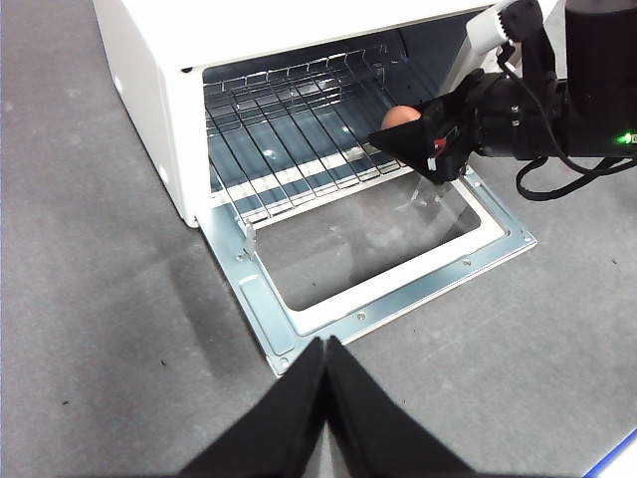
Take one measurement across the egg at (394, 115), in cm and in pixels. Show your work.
Physical size ~ 3.7 cm
Edges: (382, 120), (416, 109)
Apparent size = sqrt((416 - 382)**2 + (120 - 109)**2) = 36 px
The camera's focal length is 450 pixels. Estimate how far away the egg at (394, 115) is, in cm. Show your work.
Distance from the camera = focal length * physical size / apparent size = 450 * 3.7 / 36 = 46.2 cm
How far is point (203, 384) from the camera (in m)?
0.371
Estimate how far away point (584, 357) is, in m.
0.446
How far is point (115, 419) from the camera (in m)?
0.346
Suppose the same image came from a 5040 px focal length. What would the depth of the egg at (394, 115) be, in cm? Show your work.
Distance from the camera = focal length * physical size / apparent size = 5040 * 3.7 / 36 = 518.0 cm
